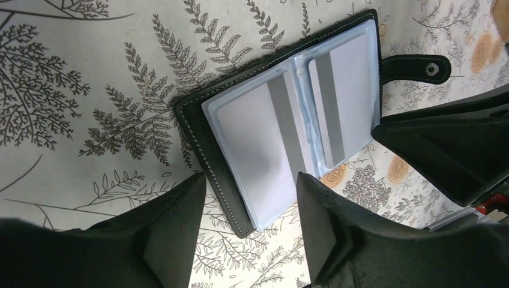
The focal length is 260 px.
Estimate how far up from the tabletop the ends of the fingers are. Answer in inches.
0.7
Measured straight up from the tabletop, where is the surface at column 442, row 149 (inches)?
2.3
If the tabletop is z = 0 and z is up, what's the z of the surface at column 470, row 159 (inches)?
2.9
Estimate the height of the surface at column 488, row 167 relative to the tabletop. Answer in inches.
3.3
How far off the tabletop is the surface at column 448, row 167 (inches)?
2.5
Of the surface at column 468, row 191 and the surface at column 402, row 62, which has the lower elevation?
surface at column 402, row 62
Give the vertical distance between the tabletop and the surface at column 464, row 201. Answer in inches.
3.1
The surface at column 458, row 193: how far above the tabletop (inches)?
2.9
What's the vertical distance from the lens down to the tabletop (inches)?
5.2
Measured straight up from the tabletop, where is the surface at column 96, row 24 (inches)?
0.0
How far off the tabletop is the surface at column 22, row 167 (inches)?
0.0
